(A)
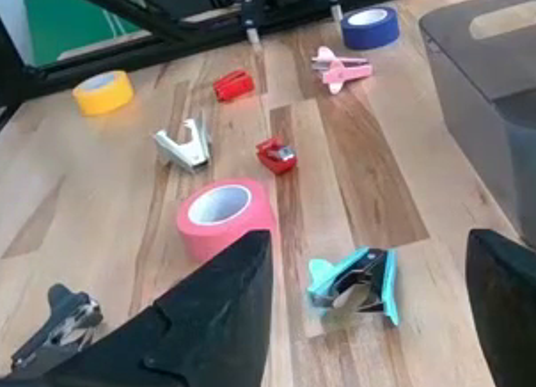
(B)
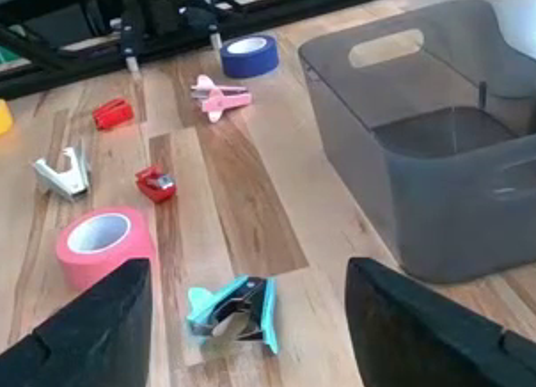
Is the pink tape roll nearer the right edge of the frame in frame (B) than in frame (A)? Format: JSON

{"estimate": "no"}

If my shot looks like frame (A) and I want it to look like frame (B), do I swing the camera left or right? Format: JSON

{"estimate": "right"}

